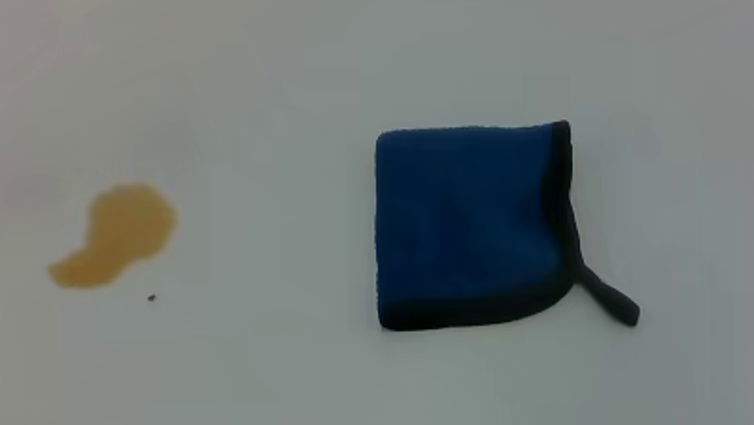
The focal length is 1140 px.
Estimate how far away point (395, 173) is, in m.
0.618
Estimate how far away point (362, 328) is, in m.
0.578
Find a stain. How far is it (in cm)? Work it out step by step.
Location: (131, 218)
Edges: (50, 272), (166, 201)
Apparent size = √((166 − 50)² + (272 − 201)²) = 136 px
True size ≈ 7.3 cm
Depth = focal length × true size ÷ apparent size = 1140 × 7.3 ÷ 136 = 61.2 cm
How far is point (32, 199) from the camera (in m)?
0.636
